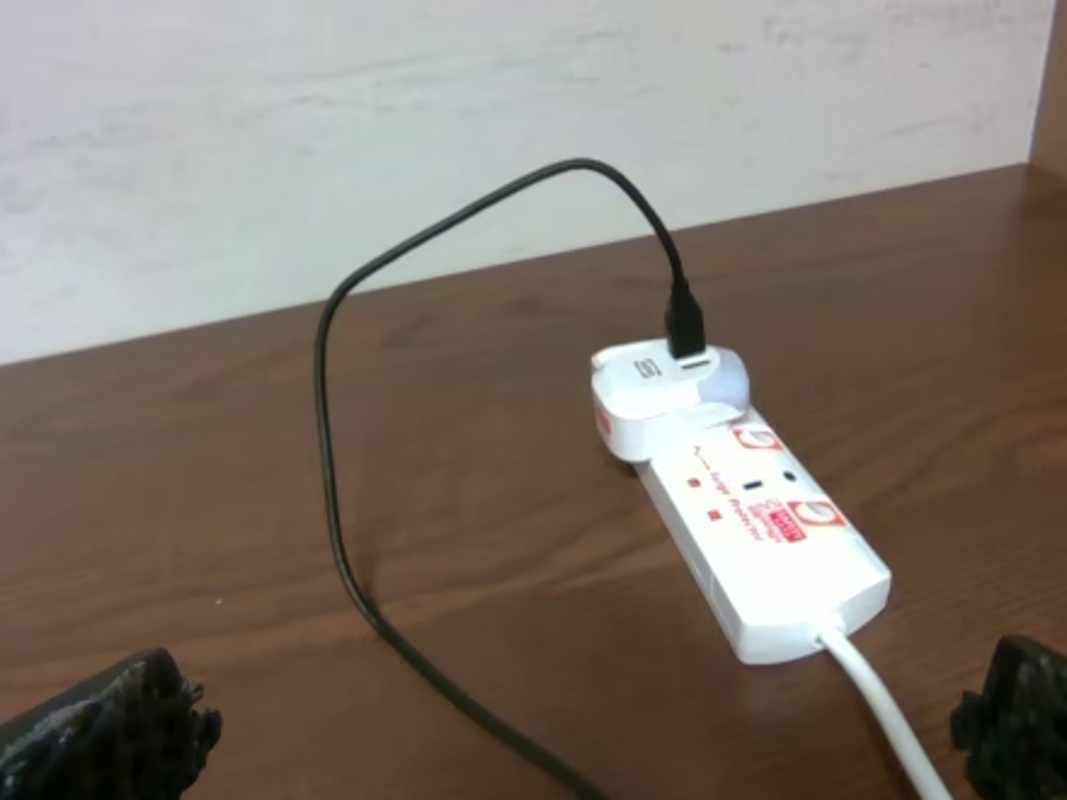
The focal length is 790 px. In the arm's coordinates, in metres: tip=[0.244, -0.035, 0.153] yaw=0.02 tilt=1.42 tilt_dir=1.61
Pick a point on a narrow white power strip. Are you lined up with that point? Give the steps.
Narrow white power strip: pixel (794, 578)
Spot straight below the gripper: below the picture
Error right in the picture ~ 0.064 m
Error up in the picture ~ 0.148 m
Picture right, in the arm's axes = (cos(yaw), sin(yaw)) = (cos(0.02), sin(0.02)) = (1.000, 0.020)
Picture up, in the arm's axes = (-sin(yaw), cos(yaw)) = (-0.020, 1.000)
Move = error right * picture right + error up * picture up = 0.064 * (1.000, 0.020) + 0.148 * (-0.020, 1.000) = (0.061, 0.149) m
Target = tip + move = (0.244, -0.035) + (0.061, 0.149) = (0.305, 0.114) m
Length of the move = sqrt(0.061**2 + 0.149**2) = 0.161 m
Lined up (within 0.02 m)? 0.161 >= 0.02, so no
